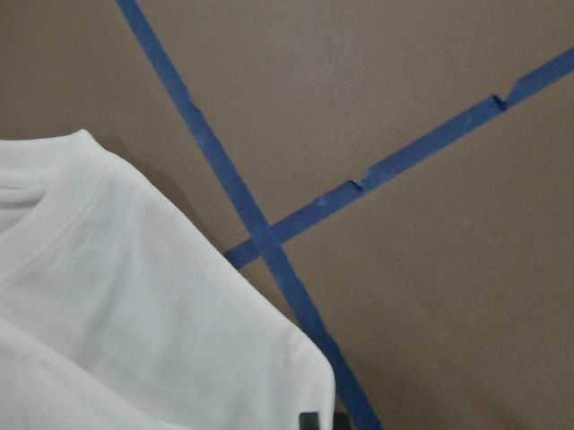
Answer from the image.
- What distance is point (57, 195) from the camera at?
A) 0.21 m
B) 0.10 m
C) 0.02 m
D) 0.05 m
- A) 0.21 m
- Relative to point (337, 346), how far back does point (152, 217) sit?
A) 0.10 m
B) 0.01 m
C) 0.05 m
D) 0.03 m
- D) 0.03 m
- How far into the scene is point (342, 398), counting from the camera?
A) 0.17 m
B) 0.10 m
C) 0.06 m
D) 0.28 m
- A) 0.17 m
